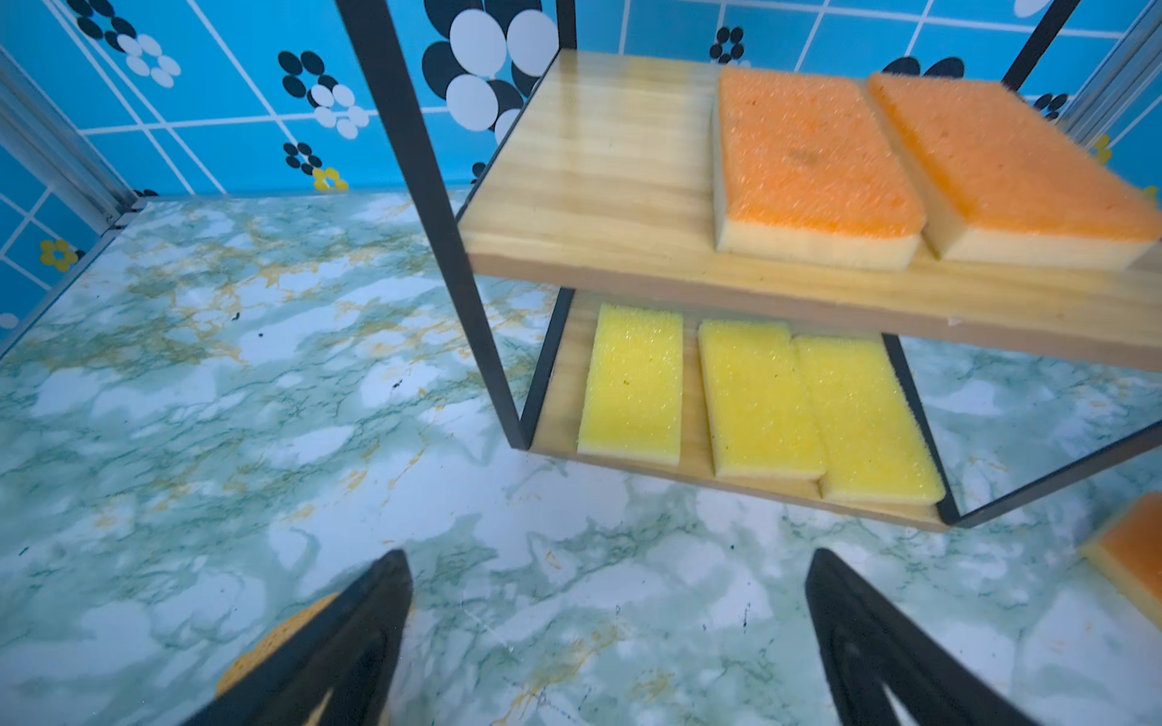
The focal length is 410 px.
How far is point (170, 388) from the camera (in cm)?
31.6
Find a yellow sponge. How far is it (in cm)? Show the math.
Pixel: (631, 414)
Edges: (588, 377), (682, 390)
Span in pixels = √((682 − 588)² + (390 − 377)²) = 95 px
Physical span ≈ 6.7 cm
Distance = focal length × physical span / span in pixels = 410 × 6.7 / 95 = 28.9 cm
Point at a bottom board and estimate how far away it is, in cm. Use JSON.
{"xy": [558, 425], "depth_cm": 29.5}
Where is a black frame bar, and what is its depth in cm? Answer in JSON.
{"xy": [373, 46], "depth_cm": 10.4}
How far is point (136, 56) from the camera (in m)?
0.394
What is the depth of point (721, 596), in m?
0.242
